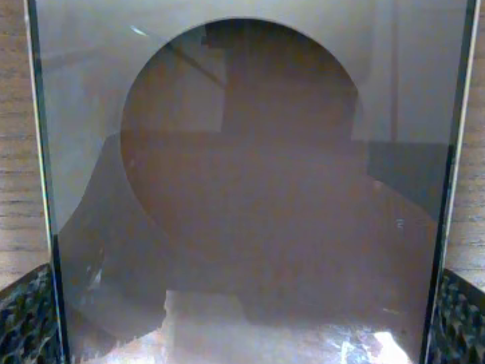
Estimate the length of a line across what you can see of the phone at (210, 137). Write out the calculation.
Physical span ≈ 8.1 cm
Edges: (39, 137), (458, 137)
Apparent span = 458 - 39 = 419 px
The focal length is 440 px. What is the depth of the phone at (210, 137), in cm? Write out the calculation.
Depth = focal length * physical span / apparent span = 440 * 8.1 / 419 = 8.5 cm
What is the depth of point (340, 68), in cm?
8.1
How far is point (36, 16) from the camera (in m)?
0.079
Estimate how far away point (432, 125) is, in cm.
8.3
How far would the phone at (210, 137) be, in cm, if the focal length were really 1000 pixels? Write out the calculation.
Depth = focal length * physical span / apparent span = 1000 * 8.1 / 419 = 19.3 cm
